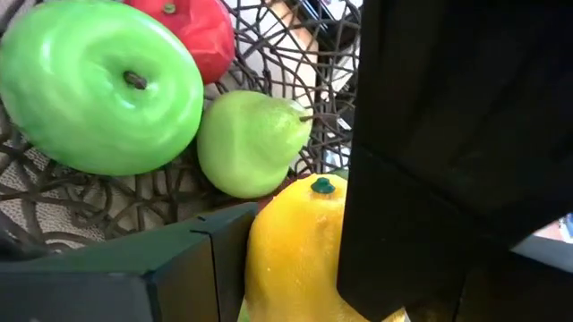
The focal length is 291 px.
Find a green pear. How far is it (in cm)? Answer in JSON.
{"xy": [250, 143], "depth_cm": 16.4}
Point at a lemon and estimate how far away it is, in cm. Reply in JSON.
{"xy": [291, 251], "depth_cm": 7.7}
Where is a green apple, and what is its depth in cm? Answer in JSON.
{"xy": [103, 85], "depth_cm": 10.7}
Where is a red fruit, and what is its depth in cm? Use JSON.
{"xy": [192, 32], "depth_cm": 16.1}
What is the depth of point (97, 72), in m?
0.106
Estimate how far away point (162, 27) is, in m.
0.128
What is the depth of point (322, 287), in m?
0.074
